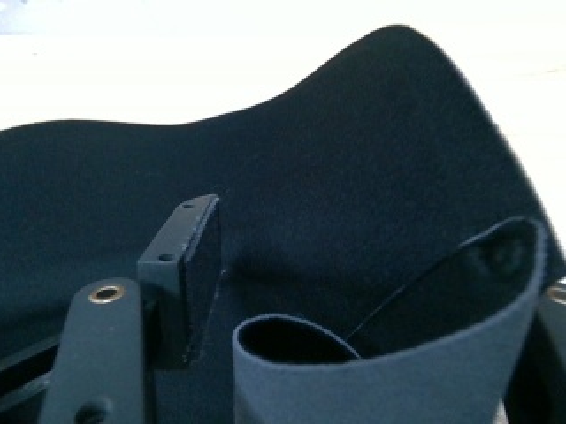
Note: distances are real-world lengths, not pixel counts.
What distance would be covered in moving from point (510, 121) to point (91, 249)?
0.584 ft

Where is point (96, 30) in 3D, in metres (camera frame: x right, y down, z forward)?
(-0.127, -0.123, 0.258)

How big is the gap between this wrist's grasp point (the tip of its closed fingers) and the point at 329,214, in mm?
30

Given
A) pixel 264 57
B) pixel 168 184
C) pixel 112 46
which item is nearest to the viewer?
pixel 168 184

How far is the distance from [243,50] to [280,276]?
13.3 cm

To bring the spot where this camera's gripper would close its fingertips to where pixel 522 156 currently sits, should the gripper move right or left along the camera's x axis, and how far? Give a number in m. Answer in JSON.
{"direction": "right", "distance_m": 0.073}

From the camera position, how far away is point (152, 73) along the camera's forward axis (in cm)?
22.3

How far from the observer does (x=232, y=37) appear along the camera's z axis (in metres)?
0.219

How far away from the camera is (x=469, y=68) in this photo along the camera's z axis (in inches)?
6.33

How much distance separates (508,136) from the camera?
132mm

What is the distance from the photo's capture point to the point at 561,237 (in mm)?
118

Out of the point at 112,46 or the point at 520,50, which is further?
the point at 112,46

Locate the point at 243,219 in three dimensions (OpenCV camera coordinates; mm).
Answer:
(-17, 3, 164)

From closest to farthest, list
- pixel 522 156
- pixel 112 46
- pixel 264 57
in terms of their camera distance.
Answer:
pixel 522 156
pixel 264 57
pixel 112 46

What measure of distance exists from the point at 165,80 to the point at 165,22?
0.046 meters

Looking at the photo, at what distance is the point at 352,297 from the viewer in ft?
0.391

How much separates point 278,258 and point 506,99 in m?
0.107

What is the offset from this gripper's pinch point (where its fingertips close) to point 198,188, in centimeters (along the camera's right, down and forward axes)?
(-4.6, -1.7, 6.3)

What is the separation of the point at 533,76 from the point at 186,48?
0.584ft

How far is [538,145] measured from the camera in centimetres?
13.5

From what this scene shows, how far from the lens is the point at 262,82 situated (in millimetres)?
192

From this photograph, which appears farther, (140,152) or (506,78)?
(140,152)

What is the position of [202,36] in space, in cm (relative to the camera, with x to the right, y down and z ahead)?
(-4.8, -10.6, 22.9)

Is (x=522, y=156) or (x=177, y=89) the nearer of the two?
(x=522, y=156)

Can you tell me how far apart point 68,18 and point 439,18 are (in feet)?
0.780

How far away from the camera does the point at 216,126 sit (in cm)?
18.6

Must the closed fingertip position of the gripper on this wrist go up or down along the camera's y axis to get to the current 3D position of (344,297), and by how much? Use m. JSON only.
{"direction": "down", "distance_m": 0.021}
